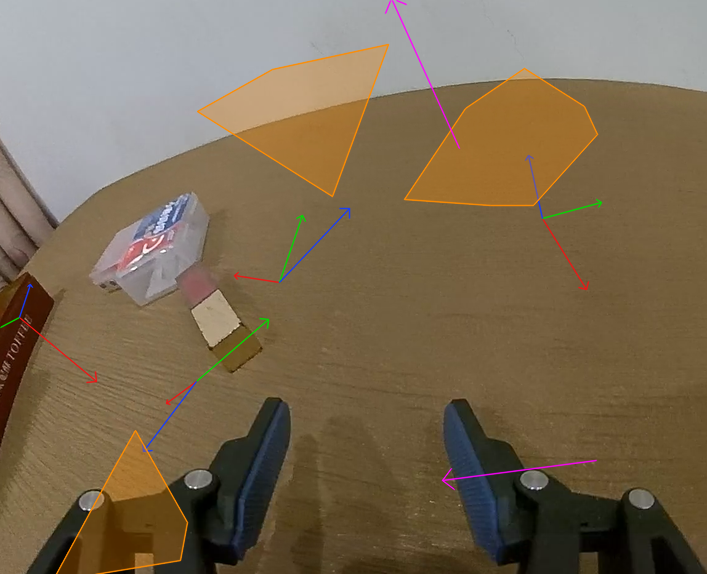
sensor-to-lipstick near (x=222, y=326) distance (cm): 18
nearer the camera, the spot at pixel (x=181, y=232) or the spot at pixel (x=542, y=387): spot at pixel (x=542, y=387)
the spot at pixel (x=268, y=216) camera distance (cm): 29
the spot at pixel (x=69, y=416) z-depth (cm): 20
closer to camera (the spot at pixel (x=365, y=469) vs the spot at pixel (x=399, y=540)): spot at pixel (x=399, y=540)
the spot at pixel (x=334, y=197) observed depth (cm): 27
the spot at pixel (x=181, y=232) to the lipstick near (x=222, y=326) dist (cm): 11
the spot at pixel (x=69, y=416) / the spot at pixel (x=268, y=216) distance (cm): 22
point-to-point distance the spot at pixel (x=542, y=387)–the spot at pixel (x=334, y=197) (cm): 20
